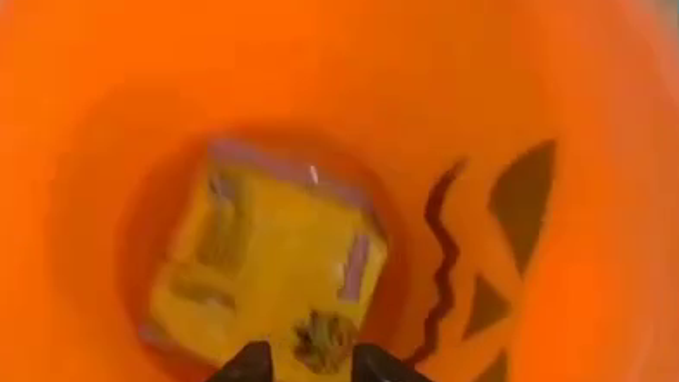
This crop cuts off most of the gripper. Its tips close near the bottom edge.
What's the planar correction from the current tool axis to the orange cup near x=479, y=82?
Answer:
Right by 4.4 centimetres, up by 5.3 centimetres.
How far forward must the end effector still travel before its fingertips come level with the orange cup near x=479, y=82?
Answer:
5.3 centimetres.
